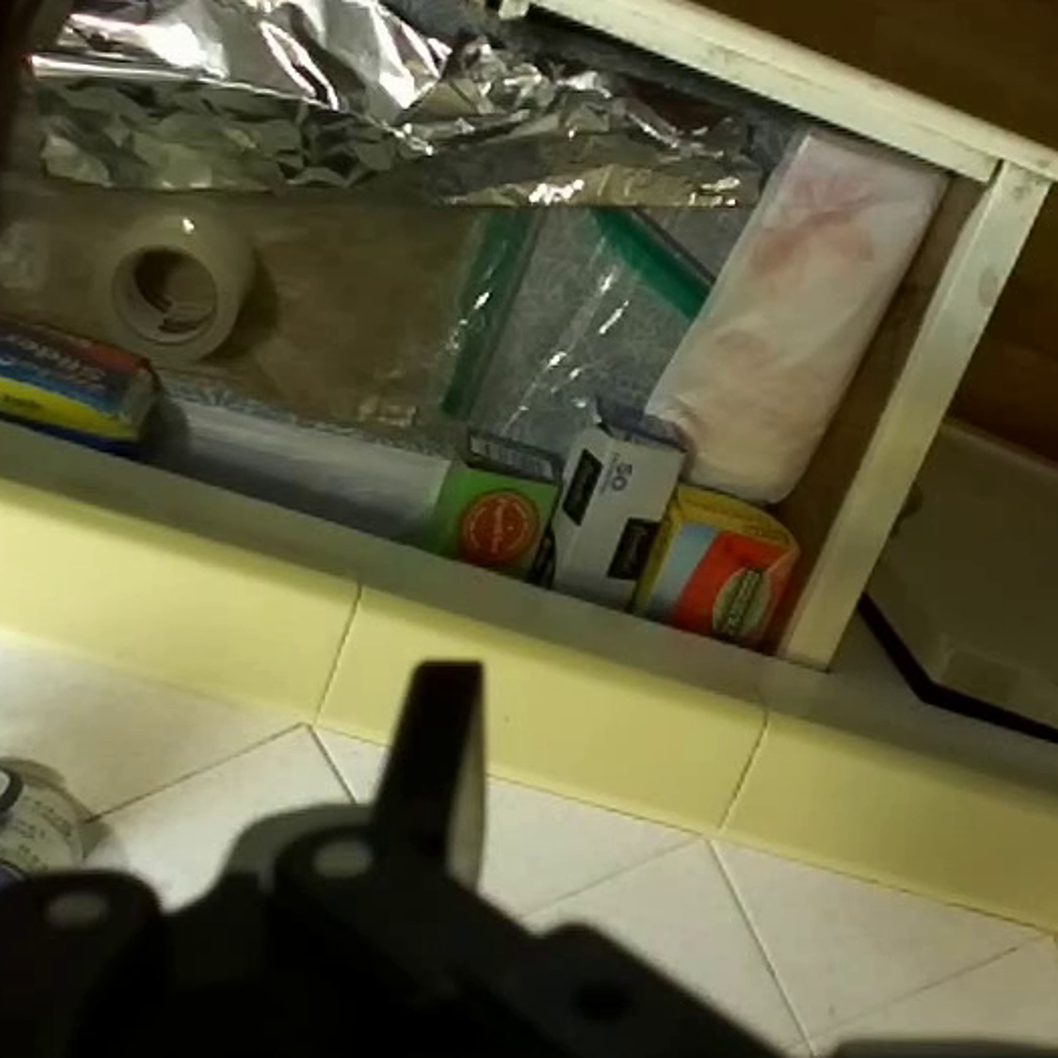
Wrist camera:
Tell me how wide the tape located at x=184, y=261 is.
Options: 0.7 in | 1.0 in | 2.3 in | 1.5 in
2.3 in

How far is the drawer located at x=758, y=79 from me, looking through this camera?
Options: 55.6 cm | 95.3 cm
55.6 cm

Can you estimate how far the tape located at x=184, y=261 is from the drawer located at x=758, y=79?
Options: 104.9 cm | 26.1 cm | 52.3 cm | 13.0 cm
26.1 cm

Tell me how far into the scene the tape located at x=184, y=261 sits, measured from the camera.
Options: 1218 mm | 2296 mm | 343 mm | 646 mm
646 mm

